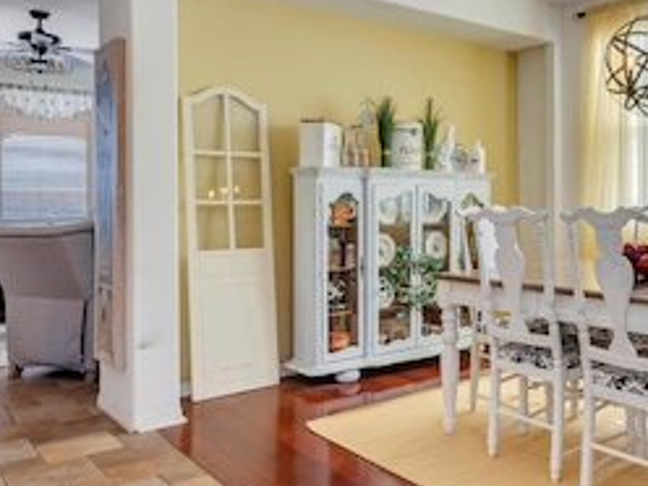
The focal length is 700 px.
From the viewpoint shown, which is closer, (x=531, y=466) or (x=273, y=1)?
(x=531, y=466)

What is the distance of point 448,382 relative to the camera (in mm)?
3264

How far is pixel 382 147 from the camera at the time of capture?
4688 mm

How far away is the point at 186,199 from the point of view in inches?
170

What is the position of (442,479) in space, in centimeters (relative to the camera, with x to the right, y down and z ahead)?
(49, 92, 276)

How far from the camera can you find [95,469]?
3292 millimetres

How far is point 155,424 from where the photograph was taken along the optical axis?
377 centimetres

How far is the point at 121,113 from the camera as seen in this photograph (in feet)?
12.1

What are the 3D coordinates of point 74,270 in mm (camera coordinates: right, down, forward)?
(-1368, 142, 4729)

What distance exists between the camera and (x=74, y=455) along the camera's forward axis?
3.48 metres

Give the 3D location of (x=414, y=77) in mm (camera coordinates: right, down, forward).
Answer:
(684, -1217, 5052)

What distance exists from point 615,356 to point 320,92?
3.01 m

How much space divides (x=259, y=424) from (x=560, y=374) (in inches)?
65.4

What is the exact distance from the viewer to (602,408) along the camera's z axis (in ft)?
11.2

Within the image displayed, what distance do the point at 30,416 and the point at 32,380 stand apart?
907mm

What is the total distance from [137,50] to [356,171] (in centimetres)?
136

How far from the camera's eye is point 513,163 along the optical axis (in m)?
5.52

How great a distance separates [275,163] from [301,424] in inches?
68.3

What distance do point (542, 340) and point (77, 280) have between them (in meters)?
3.06

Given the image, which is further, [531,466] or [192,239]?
[192,239]
